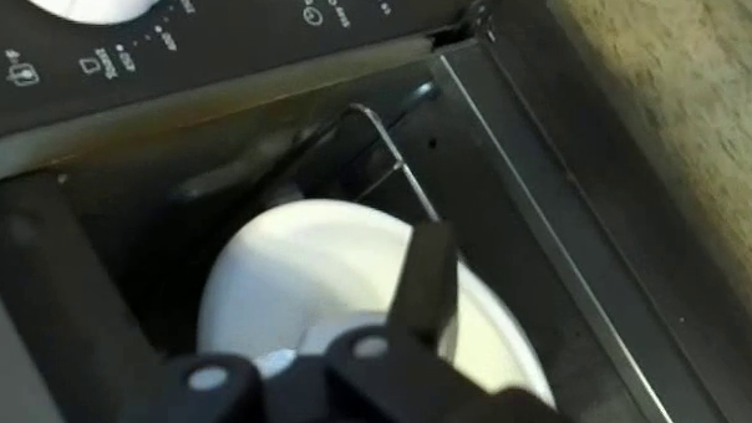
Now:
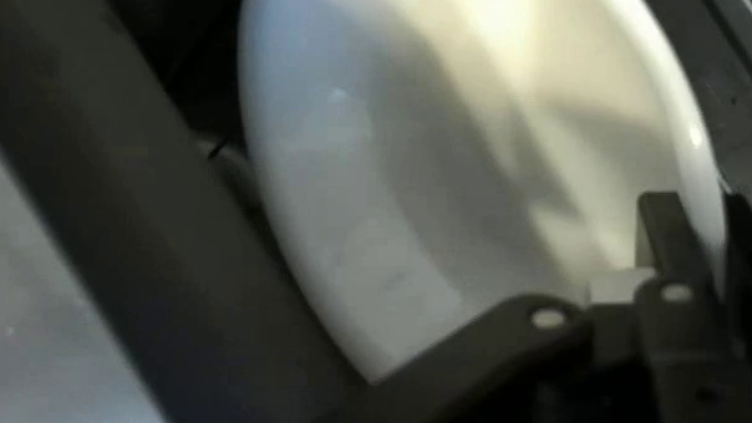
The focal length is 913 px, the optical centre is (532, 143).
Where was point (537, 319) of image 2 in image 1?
on the gripper
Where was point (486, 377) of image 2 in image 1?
on the gripper
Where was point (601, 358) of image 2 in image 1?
on the gripper
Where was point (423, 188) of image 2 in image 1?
hidden
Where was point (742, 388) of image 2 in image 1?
on the gripper
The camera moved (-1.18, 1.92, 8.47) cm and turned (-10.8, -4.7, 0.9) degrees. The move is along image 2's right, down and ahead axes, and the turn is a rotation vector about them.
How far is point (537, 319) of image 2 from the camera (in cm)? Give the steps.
Match in image 1: it moves with the camera, so can't triangulate
Depth by eye ~ 11.9 cm
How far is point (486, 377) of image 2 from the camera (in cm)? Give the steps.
Match in image 1: it moves with the camera, so can't triangulate
Depth by eye ~ 10.7 cm
